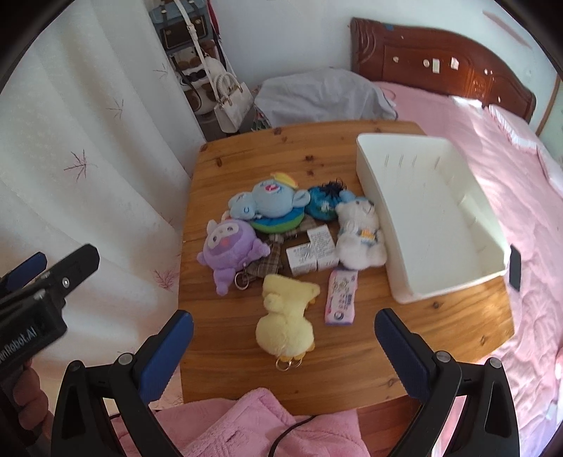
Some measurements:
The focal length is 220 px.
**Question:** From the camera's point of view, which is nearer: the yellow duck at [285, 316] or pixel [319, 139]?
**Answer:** The yellow duck at [285, 316]

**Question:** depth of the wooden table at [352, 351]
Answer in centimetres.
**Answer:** 28.3cm

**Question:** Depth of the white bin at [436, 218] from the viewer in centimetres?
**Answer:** 35.2cm

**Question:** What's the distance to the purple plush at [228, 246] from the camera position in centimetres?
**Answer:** 30.6cm

